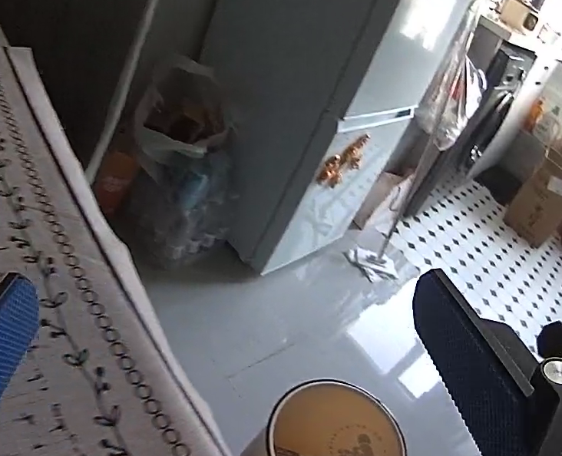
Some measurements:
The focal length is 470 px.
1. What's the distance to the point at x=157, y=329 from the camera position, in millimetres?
approx. 348 mm
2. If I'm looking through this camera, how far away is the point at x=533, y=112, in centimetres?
approx. 269.1 cm
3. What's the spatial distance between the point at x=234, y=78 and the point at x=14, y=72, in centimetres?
approx. 85.4 cm
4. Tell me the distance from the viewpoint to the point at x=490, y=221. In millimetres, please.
approx. 2399 mm
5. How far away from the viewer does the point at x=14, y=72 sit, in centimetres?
approx. 47.2 cm
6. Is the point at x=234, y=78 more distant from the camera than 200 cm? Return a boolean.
false
